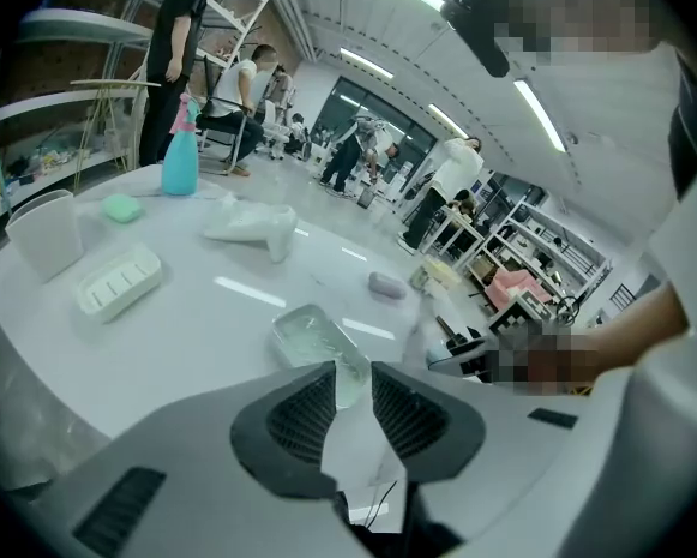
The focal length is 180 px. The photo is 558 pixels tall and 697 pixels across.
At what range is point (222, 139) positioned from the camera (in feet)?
6.591

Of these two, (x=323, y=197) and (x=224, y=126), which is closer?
(x=224, y=126)

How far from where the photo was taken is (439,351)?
31.2 centimetres

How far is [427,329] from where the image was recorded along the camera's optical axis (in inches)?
14.90

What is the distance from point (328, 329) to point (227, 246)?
0.211 m

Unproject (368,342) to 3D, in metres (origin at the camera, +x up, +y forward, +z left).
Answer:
(-0.100, 0.274, -0.032)

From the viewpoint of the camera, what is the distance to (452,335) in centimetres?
38.9

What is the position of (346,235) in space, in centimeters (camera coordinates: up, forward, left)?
(40.1, 165.0, 2.3)

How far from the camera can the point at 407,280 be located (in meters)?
0.499

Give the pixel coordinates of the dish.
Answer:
(319, 337)

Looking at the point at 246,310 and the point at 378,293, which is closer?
the point at 246,310

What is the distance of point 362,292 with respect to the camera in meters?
0.361

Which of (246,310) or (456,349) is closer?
(246,310)

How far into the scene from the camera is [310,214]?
5.282 feet

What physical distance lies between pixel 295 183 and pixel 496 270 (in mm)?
3701

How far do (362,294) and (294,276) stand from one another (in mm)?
137

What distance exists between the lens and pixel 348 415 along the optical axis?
0.180m

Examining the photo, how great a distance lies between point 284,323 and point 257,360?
0.052 metres
